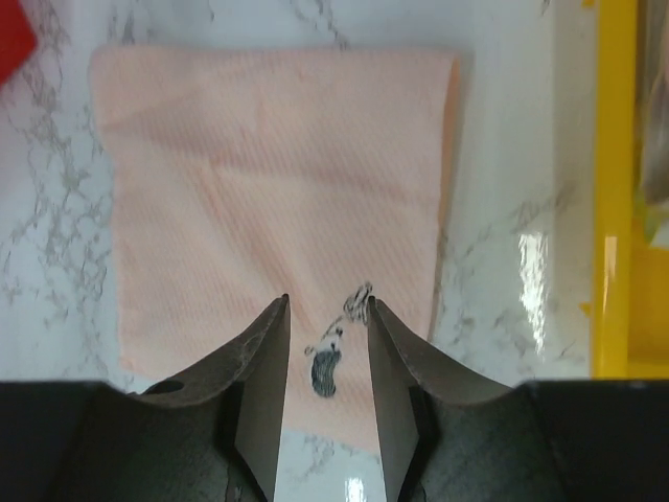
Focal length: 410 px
How far off is the towel @ x=277, y=172 from the hand's fingertips? Reply in plain English. Answer: The straight-line distance between the gripper tips and the towel @ x=277, y=172 is 5.9 in.
My fingers vs the yellow tray @ x=623, y=314: how far apart, left to right? Reply in plain English. Answer: Measured sideways from the fingers, the position of the yellow tray @ x=623, y=314 is 4.7 in to the right.
what's the forward distance to the yellow tray @ x=623, y=314 from the fingertips along the approach axis
Reply in plain English. Answer: Counting only the direction the gripper points, the yellow tray @ x=623, y=314 is ahead of the jaw tips by 0.2 in.
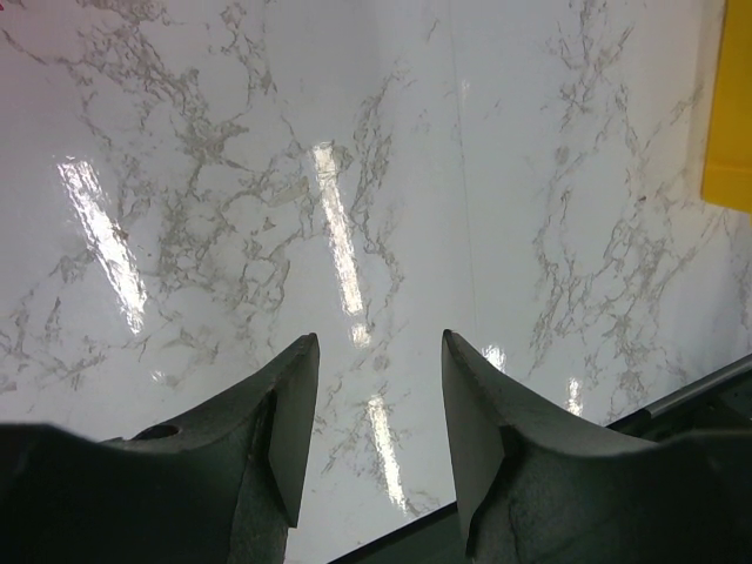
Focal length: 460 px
How far off is the yellow tray @ x=726, y=179 from the hand's fingertips? Reply in plain English. Answer: The straight-line distance between the gripper tips and the yellow tray @ x=726, y=179 is 14.5 in.
